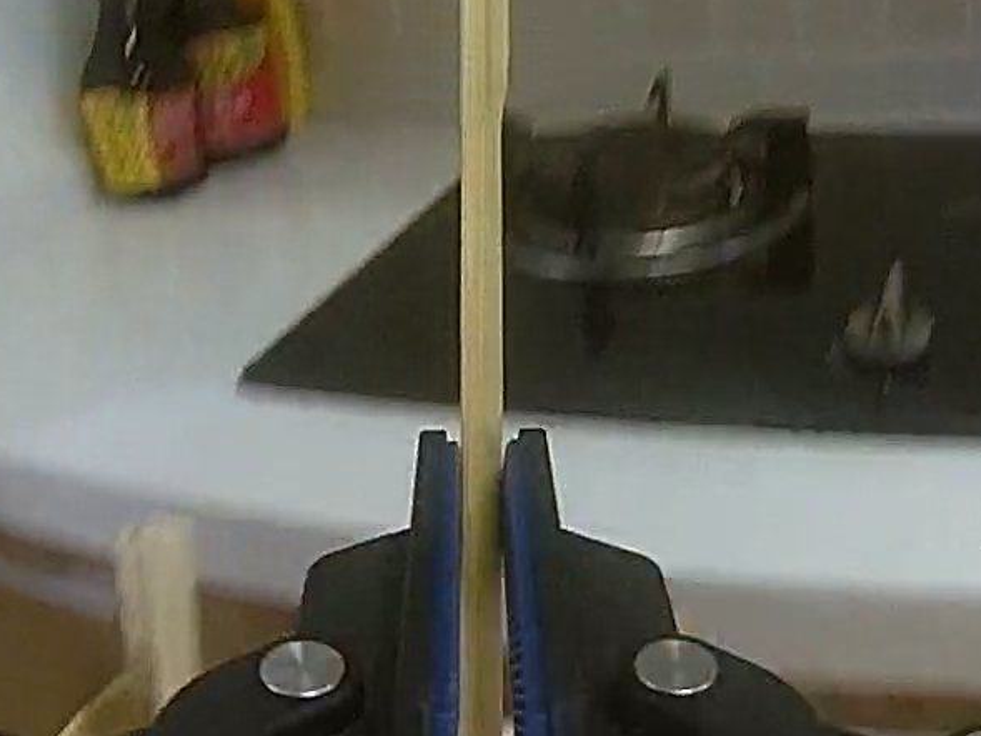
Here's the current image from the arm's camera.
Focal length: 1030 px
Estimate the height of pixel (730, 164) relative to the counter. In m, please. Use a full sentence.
Relative to the counter, the height of pixel (730, 164) is 0.036 m.
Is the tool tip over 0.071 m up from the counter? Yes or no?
yes
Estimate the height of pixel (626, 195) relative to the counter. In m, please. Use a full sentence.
Measured up from the counter, pixel (626, 195) is at 0.030 m.
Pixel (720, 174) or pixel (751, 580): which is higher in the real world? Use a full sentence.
Of pixel (720, 174) and pixel (751, 580), pixel (720, 174) is higher.
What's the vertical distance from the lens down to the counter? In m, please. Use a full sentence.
The camera is 0.243 m above the counter.
